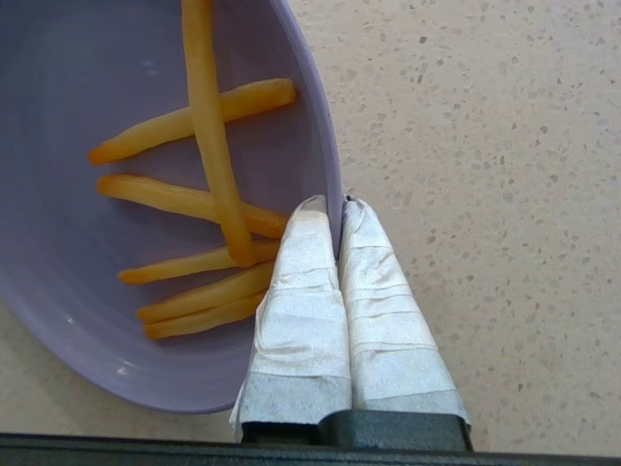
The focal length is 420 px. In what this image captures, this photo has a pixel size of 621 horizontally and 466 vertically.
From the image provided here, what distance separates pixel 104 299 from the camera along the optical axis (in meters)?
0.201

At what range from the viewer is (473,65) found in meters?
0.195

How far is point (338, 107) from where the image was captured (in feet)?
0.637

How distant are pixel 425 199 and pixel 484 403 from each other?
0.096 meters

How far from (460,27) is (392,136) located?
59mm

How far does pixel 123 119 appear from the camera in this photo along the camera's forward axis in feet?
0.593

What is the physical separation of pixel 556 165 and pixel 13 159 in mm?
253

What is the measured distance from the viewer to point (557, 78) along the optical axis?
7.63 inches

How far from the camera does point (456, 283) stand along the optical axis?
193 mm

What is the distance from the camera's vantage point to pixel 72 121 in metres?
0.185

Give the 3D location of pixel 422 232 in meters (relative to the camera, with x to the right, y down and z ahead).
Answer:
(0.051, 0.000, 0.194)

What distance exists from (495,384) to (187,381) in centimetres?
13.8

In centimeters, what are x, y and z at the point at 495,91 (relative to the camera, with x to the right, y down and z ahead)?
(8.5, -6.5, 19.5)

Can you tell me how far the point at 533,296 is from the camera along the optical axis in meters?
0.190

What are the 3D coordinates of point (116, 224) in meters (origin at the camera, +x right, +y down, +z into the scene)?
(-0.094, -0.004, 0.197)

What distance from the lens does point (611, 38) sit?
0.194m

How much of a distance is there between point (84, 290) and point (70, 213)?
3.9 centimetres

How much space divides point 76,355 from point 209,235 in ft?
0.282
